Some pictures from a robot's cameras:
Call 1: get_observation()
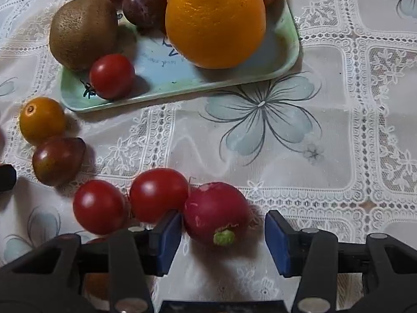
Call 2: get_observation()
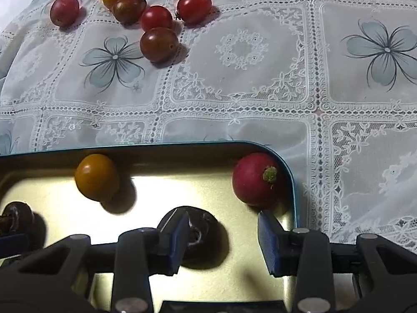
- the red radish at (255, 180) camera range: 8.0 inches
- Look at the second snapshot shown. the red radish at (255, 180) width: 1.4 inches
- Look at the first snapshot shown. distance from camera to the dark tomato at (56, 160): 7.5 inches
